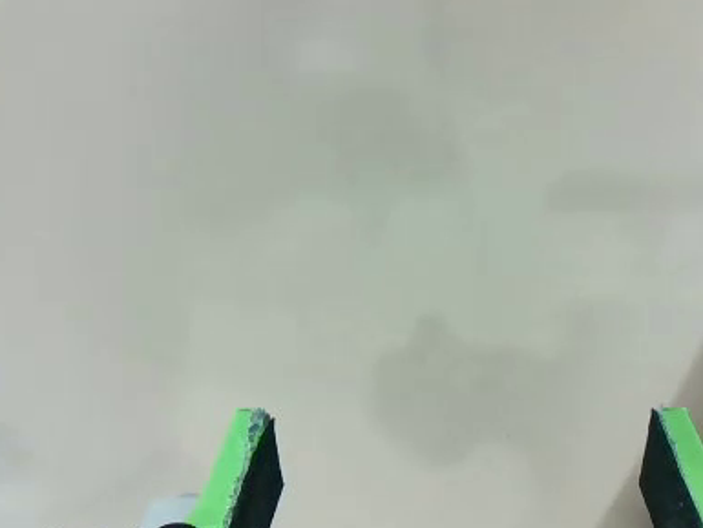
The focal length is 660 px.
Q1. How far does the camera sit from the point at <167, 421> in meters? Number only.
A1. 0.261

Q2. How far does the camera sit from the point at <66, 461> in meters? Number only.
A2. 0.259

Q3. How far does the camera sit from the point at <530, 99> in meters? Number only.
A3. 0.276

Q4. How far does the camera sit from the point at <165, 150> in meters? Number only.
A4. 0.273

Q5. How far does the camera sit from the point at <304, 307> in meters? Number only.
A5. 0.266

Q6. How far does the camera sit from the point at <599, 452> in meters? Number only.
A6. 0.258

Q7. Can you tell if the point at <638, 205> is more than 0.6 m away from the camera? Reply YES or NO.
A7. NO

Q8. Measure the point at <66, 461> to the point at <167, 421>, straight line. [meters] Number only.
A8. 0.052

